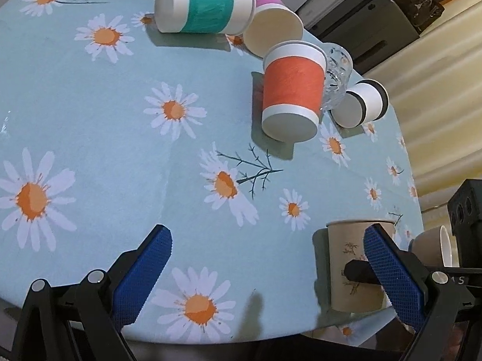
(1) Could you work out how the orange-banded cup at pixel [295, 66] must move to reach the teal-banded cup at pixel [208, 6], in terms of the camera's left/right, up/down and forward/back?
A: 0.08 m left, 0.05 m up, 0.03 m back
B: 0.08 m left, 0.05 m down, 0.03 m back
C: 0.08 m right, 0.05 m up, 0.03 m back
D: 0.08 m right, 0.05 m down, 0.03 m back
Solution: A: 0.08 m left, 0.05 m up, 0.03 m back
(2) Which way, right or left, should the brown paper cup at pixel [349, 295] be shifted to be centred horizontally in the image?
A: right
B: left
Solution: B: left
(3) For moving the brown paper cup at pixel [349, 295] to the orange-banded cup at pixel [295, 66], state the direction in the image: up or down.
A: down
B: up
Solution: B: up
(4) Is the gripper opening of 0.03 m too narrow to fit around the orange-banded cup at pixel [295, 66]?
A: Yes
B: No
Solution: A: Yes
